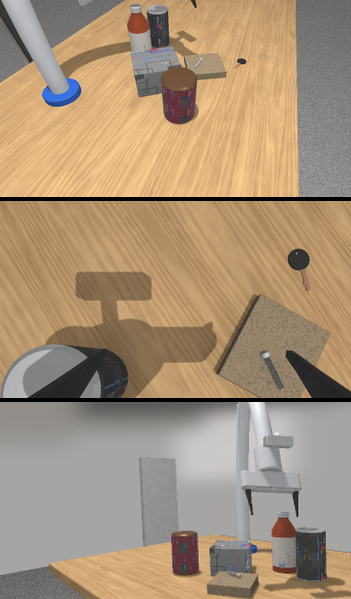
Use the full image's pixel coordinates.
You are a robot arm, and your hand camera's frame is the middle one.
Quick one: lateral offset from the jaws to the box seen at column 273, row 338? 8.7 centimeters to the right.
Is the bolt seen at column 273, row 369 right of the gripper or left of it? Right.
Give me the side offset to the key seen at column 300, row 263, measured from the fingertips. 13.0 centimeters to the right.
